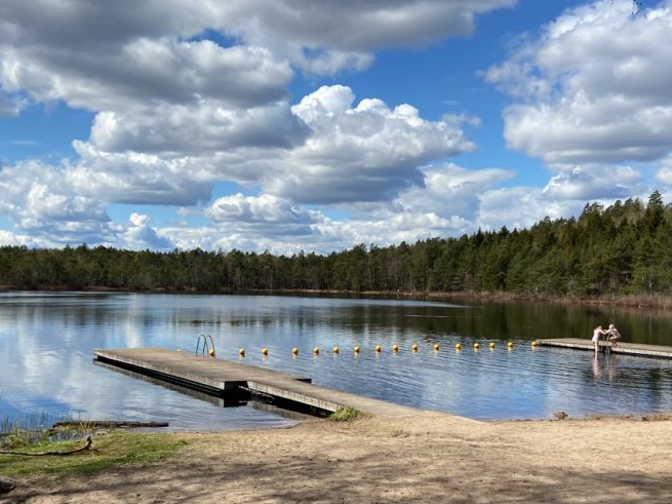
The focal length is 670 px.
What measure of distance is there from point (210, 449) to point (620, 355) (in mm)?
26134

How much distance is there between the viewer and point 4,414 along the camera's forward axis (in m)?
14.9

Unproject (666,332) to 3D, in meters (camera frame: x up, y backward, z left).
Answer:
(-4.98, -43.34, -20.15)

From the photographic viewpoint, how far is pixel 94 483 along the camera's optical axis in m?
7.36

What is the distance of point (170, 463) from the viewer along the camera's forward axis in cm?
846

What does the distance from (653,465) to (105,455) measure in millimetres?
7242

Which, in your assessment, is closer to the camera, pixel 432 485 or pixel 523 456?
pixel 432 485

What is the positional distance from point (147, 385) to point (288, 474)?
14221mm

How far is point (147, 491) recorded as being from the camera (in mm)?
7009

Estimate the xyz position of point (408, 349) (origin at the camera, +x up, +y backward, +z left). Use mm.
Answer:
(-4579, -31762, -3341)

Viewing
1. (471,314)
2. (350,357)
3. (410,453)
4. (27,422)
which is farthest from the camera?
(471,314)

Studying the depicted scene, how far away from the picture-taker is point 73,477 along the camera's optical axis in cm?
767

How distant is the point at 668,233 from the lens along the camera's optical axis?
78465 millimetres

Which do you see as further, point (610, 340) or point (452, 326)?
point (452, 326)

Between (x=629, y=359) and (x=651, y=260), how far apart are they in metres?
54.2

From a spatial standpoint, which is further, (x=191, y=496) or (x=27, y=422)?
(x=27, y=422)

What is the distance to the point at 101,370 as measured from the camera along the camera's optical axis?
2339cm

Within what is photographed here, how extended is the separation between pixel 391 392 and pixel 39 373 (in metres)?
11.6

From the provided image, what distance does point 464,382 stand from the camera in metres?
22.5

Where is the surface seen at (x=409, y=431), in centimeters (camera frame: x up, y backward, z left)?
(-307, -1156, -124)

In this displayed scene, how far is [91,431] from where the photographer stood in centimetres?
1251

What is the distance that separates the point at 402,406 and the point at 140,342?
70.0ft

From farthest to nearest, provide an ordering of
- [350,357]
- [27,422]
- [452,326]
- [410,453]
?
[452,326] > [350,357] > [27,422] > [410,453]
